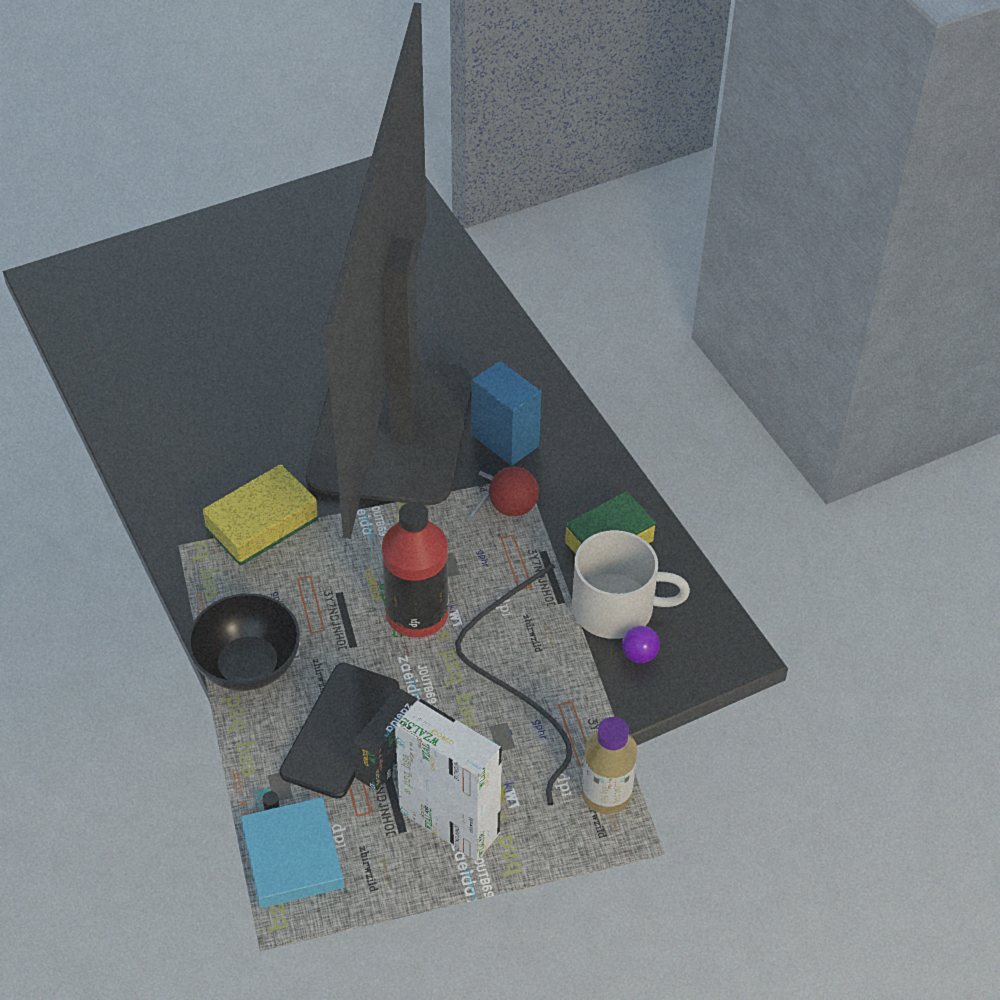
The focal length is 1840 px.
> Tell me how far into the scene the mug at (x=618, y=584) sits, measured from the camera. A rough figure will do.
Close to 7 feet.
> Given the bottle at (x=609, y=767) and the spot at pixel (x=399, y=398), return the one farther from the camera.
Looks like the spot at pixel (x=399, y=398).
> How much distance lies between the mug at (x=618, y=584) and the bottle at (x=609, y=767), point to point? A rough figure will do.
They're about 1 foot apart.
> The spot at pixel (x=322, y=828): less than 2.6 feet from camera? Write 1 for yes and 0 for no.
0
